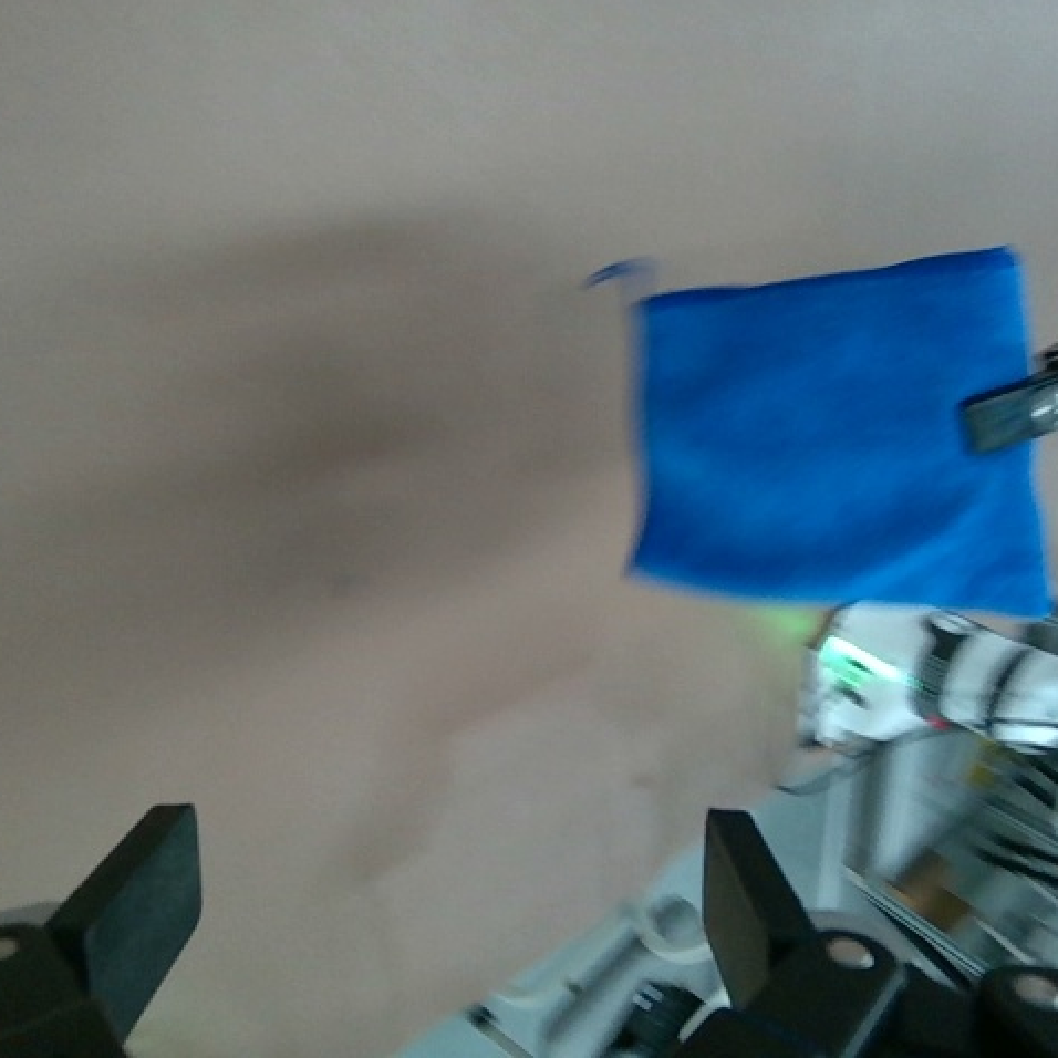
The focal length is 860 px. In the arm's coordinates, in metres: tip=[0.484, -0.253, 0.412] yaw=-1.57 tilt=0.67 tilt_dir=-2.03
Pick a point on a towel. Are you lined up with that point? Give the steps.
Towel: at (828, 428)
Going straight down, the gripper lands at: (52, 437)
Gap right in the picture ~ 0.299 m
Gap up in the picture ~ 0.013 m
Picture right, in the arm's axes = (cos(yaw), sin(yaw)) = (cos(-1.57), sin(-1.57)) = (0.001, -1.000)
Picture up, in the arm's axes = (-sin(yaw), cos(yaw)) = (1.000, 0.001)
Move = gap right * picture right + gap up * picture up = 0.299 * (0.001, -1.000) + 0.013 * (1.000, 0.001) = (0.013, -0.299) m
Target = tip + move = (0.484, -0.253) + (0.013, -0.299) = (0.497, -0.552) m
Distance to move = sqrt(0.013**2 + (-0.299)**2) = 0.299 m
Lined up (within 0.02 m)? 0.299 >= 0.02, so no
